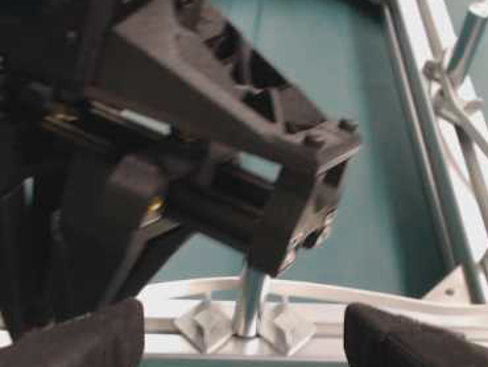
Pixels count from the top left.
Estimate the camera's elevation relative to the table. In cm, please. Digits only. 31
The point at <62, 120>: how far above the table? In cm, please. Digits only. 17
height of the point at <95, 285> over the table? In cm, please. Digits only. 13
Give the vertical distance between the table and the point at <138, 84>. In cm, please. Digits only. 19
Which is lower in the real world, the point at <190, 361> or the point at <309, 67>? point at <309, 67>
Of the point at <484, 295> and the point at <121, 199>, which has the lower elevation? point at <484, 295>
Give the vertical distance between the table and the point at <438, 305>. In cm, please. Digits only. 3
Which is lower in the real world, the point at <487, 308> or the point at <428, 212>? point at <428, 212>
